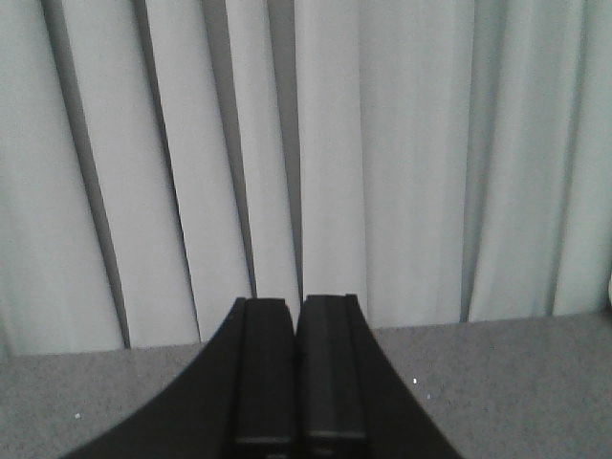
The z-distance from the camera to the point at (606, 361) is 61 cm.
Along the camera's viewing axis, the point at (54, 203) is 59 cm out.
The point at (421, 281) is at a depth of 66 cm.
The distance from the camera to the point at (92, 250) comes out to 61 cm.
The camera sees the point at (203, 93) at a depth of 56 cm.
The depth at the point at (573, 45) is 59 cm.
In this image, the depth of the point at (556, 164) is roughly 63 cm.
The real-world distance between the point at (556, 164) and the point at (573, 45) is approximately 15 cm.
